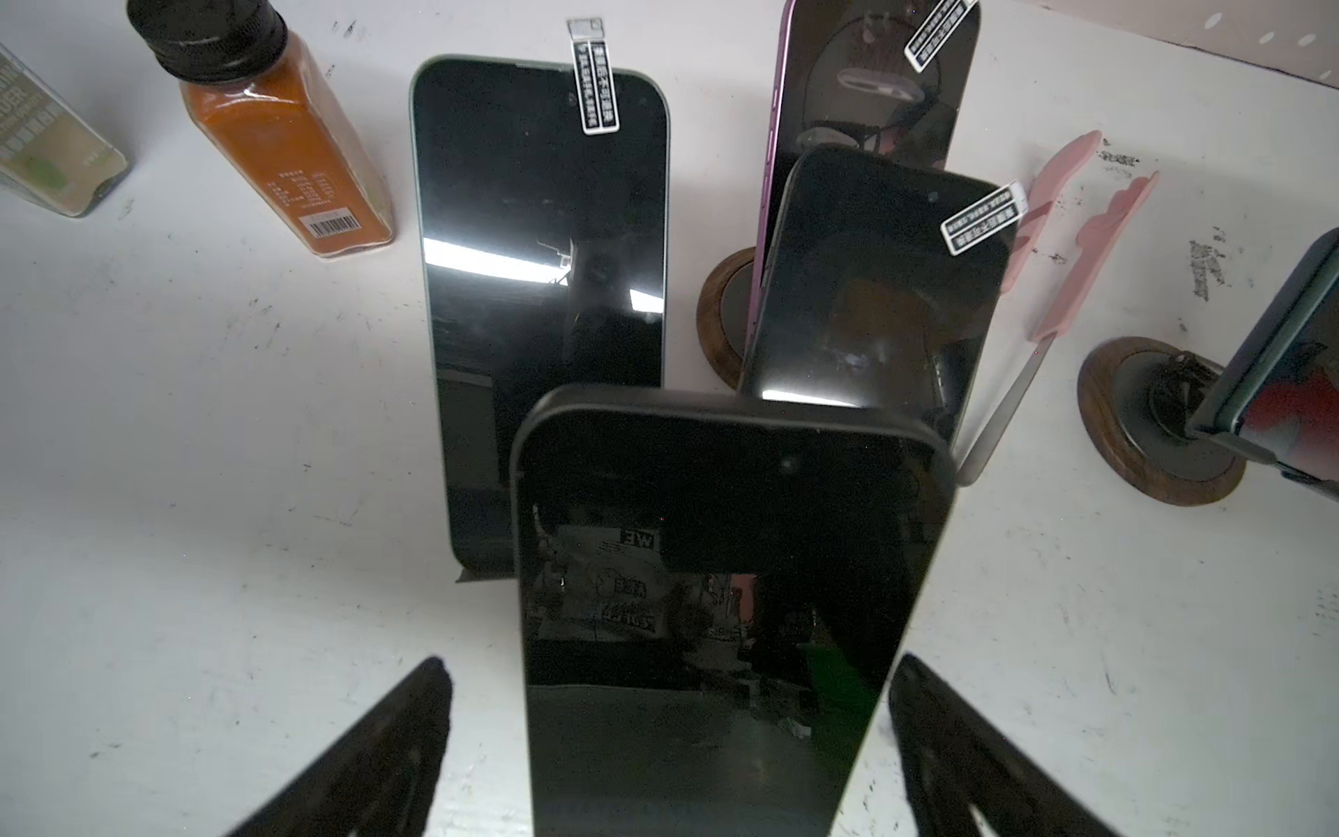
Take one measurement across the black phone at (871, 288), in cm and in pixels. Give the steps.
Physical span ≈ 7.1 cm
Edges: (767, 263), (990, 318)
Span in the image = √((990 - 767)² + (318 - 263)²) = 230 px
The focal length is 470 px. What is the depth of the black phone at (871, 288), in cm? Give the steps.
Distance = focal length · physical span / span in the image = 470 · 7.1 / 230 = 14.5 cm
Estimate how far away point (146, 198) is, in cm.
25.4
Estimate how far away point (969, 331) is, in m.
0.146
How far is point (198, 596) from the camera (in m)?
0.196
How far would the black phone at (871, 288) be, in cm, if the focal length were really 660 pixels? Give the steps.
Distance = focal length · physical span / span in the image = 660 · 7.1 / 230 = 20.4 cm
